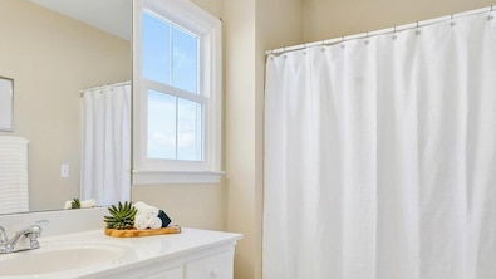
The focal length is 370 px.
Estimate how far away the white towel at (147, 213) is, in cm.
156.7
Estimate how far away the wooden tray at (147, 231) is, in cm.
151.3
